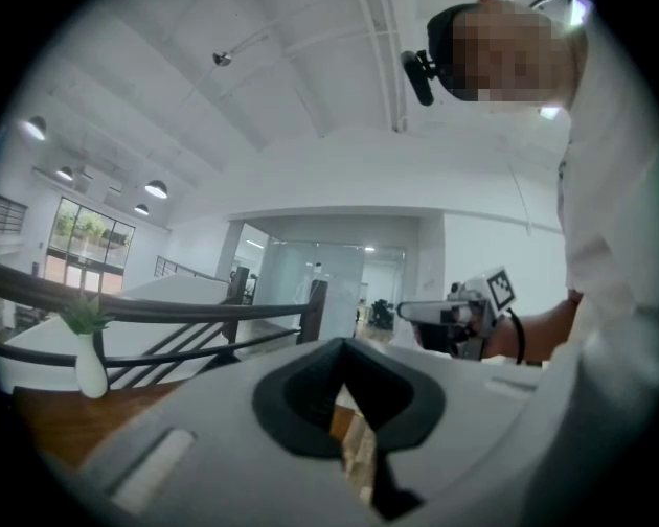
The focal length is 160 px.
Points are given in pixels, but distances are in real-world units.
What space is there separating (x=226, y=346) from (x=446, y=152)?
297.6cm

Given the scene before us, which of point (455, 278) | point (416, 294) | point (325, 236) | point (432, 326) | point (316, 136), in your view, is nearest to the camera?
point (432, 326)

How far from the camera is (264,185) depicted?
2.53 m

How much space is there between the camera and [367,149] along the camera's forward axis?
1.92 metres

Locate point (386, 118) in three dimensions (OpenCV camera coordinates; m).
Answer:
(0.780, -2.051, 1.650)

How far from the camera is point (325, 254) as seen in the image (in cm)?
429.9

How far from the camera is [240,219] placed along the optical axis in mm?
2921

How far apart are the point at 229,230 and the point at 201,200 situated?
1737 mm

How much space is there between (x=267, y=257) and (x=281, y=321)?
1890 mm

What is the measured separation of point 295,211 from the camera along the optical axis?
2.26 metres

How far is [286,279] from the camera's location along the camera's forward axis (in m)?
4.62

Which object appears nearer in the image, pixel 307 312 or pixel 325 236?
pixel 307 312

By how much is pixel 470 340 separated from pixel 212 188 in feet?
16.73

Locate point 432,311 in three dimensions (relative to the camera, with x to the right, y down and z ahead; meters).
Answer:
(0.148, 0.070, 0.196)

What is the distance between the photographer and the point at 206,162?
303.5 cm

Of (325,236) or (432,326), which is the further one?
(325,236)

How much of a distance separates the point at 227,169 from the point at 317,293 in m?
4.08

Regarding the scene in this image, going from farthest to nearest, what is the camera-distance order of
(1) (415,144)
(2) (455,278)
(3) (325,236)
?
(3) (325,236), (1) (415,144), (2) (455,278)

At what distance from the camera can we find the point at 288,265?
185.02 inches

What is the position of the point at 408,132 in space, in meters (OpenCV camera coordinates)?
(1.147, -1.951, 1.746)

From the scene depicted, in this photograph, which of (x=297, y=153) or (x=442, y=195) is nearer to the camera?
(x=442, y=195)

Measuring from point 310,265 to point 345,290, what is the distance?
126.4 centimetres

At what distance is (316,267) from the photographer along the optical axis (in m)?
1.77
